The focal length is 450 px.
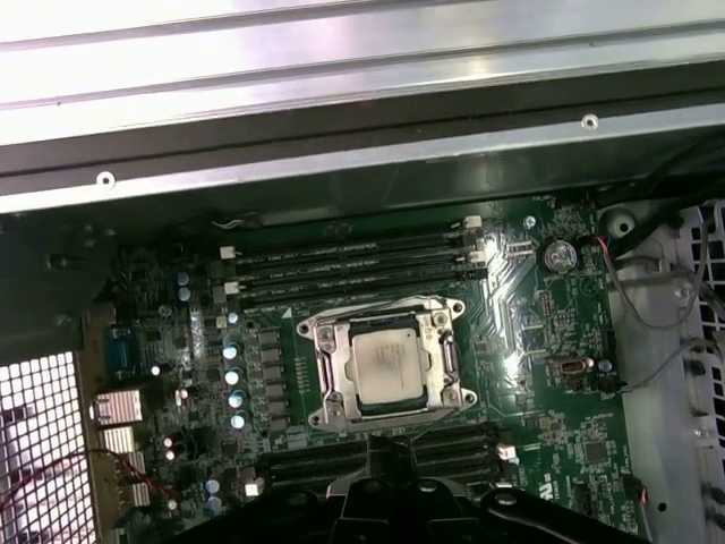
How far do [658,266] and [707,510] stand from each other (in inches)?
6.42

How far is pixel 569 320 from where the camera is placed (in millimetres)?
278

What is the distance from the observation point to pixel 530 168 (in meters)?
0.21

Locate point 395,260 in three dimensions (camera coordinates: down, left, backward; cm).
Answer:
(-1.0, -2.0, -27.3)

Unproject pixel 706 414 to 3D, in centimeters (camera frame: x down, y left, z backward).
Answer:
(9.0, -22.5, -29.1)

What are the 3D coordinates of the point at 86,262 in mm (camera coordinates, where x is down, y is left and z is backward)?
(-7, 127, -205)

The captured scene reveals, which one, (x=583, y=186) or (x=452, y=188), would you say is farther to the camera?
(x=583, y=186)

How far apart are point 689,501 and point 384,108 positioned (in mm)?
330

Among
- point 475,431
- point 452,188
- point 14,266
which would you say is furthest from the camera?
point 475,431

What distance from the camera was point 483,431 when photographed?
269 mm

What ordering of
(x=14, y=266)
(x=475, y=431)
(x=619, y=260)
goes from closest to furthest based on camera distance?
1. (x=14, y=266)
2. (x=475, y=431)
3. (x=619, y=260)

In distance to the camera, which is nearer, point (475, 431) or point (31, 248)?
point (31, 248)

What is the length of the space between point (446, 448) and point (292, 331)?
116 mm

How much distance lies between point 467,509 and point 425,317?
17.1cm

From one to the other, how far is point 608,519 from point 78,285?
1.073 ft

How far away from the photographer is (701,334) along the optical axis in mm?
287

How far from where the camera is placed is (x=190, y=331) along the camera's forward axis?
270 millimetres

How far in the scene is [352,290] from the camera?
0.27m

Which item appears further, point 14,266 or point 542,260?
point 542,260

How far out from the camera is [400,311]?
270 millimetres

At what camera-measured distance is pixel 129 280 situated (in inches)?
10.64

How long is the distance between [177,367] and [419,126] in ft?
0.71

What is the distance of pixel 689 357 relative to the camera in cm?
29.4
